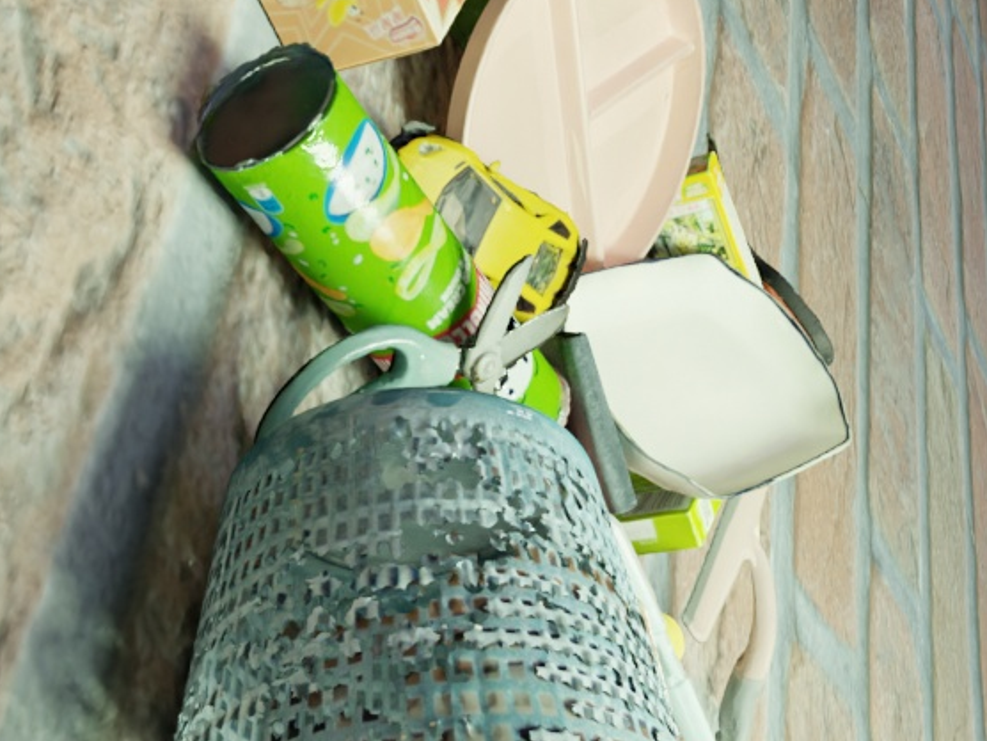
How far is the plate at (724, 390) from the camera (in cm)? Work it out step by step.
Endpoints: (644, 261), (751, 490)
True span ≈ 15.4 cm
Span in pixels = √((751 − 644)² + (490 − 261)²) = 253 px
Focal length ≈ 1630 px
Depth = focal length × true span / span in pixels = 1630 × 15.4 / 253 = 99.2 cm
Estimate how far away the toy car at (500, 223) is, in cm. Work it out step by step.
Endpoints: (405, 125), (564, 301)
True span ≈ 12.2 cm
Span in pixels = √((564 − 405)² + (301 − 125)²) = 237 px
Depth = focal length × true span / span in pixels = 1630 × 12.2 / 237 = 83.9 cm
